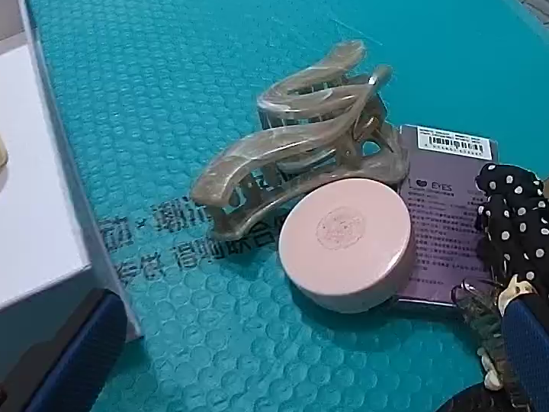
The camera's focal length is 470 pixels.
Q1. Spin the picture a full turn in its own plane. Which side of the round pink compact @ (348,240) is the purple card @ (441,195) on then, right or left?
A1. Right.

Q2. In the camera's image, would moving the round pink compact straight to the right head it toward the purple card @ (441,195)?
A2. Yes.

